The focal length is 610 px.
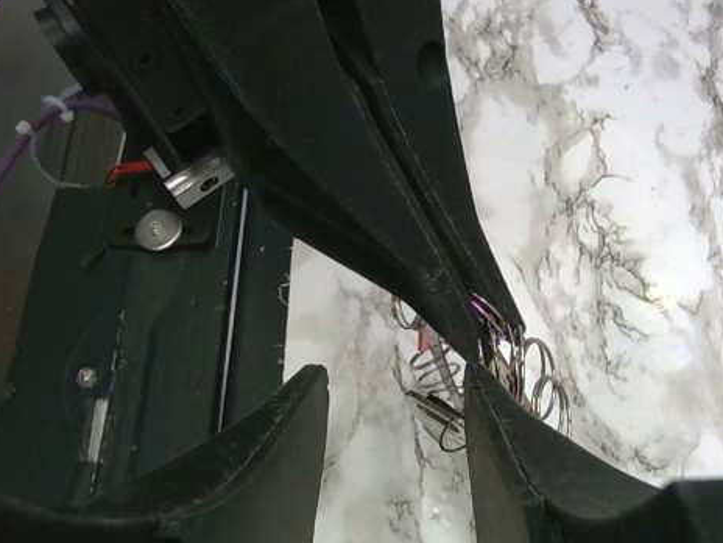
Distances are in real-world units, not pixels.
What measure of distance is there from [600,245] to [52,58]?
43.0 centimetres

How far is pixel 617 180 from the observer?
1.330 feet

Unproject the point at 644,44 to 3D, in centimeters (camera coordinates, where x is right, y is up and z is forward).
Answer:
(21.9, 17.6, 45.9)

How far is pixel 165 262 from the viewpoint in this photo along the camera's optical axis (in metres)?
0.40

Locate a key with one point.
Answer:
(440, 412)

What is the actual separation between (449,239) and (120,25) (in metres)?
0.08

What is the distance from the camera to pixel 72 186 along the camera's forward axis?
43.4 cm

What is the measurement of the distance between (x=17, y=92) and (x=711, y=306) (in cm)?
50.8

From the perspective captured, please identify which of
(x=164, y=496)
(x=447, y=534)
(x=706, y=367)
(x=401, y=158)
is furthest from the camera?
(x=706, y=367)

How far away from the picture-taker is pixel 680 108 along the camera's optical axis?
42.9 cm

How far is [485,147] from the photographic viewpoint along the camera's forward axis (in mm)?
426

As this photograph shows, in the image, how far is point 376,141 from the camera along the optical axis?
5.02 inches

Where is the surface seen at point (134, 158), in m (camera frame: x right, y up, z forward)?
(-0.153, 0.076, 0.434)

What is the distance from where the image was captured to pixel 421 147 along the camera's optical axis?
5.24 inches

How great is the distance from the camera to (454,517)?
31.7 centimetres

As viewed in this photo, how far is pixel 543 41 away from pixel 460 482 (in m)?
0.34

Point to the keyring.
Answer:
[532,373]

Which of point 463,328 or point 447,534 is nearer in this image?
point 463,328

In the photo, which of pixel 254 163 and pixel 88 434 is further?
pixel 88 434
